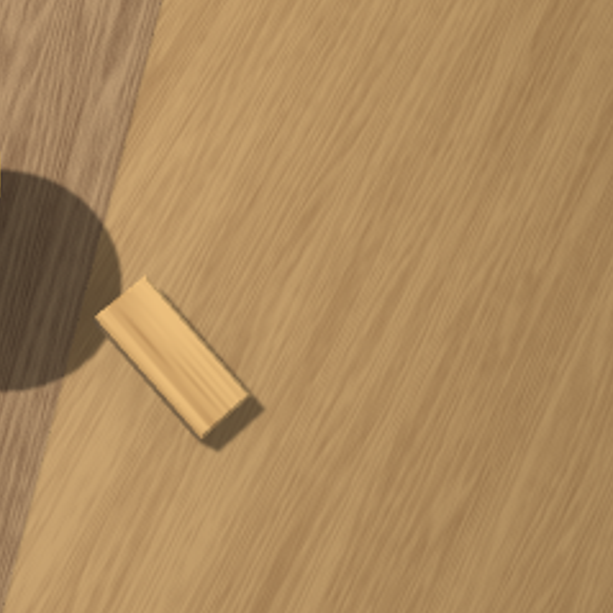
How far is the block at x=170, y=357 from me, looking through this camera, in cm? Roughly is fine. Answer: 42 cm
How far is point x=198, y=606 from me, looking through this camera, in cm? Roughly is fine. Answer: 42 cm
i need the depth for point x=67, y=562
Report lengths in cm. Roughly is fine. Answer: 41 cm
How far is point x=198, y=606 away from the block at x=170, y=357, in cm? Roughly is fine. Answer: 11 cm
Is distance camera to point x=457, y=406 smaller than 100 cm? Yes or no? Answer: yes
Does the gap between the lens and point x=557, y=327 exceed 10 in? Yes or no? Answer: yes
